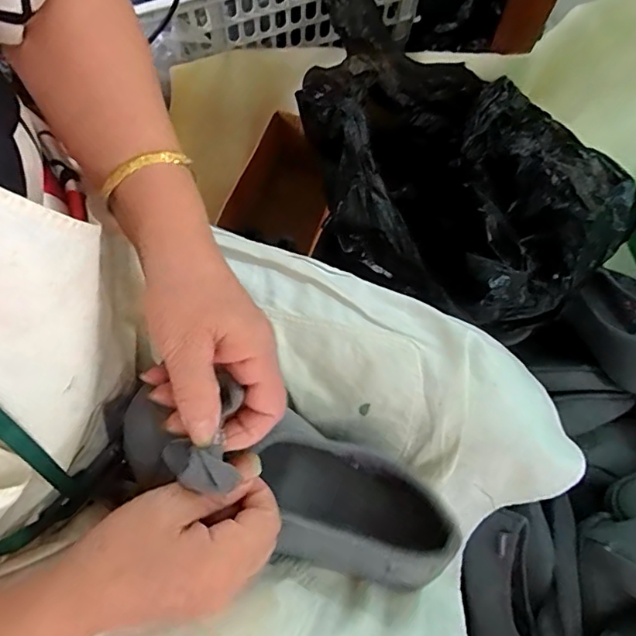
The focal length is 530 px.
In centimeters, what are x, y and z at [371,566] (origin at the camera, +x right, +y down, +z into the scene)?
(3.5, 16.2, 34.2)

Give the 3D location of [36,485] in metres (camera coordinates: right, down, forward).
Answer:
(-0.160, 0.095, 0.298)

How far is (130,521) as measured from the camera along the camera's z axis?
0.28 meters

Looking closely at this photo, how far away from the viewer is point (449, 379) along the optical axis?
37.3 cm

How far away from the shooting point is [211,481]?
0.941 feet

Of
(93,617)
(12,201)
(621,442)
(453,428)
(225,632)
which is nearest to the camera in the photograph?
(12,201)

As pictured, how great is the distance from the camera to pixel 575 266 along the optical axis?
59.1cm

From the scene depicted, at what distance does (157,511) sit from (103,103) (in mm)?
233

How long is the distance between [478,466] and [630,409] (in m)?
0.38

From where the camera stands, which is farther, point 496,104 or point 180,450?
point 496,104

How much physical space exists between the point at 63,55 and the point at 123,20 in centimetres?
4.2

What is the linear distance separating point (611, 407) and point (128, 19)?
2.156 ft

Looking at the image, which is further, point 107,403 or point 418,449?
point 418,449

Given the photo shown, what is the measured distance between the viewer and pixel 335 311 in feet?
1.30

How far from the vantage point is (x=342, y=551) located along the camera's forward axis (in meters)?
0.34

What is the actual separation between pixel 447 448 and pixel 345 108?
31.8cm

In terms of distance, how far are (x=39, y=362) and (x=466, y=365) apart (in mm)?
270

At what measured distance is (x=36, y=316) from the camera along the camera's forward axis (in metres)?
0.24

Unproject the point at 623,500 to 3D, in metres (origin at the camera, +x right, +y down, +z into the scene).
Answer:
(0.344, 0.205, 0.594)

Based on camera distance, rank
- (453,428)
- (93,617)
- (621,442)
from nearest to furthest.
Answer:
(93,617) < (453,428) < (621,442)

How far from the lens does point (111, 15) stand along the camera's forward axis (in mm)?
307

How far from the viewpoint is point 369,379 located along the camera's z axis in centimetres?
38.1

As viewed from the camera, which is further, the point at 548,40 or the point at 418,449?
the point at 548,40
